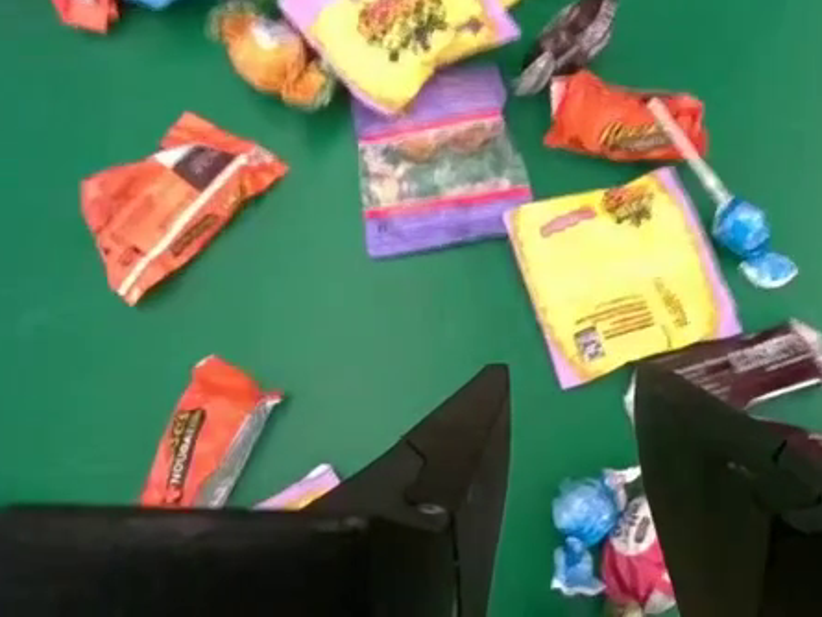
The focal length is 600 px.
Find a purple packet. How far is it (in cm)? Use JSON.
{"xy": [438, 172], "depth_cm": 26.5}
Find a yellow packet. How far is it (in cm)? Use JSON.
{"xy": [619, 278], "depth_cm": 24.6}
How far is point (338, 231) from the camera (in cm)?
25.5
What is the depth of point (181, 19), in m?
0.288
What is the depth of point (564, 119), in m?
0.261
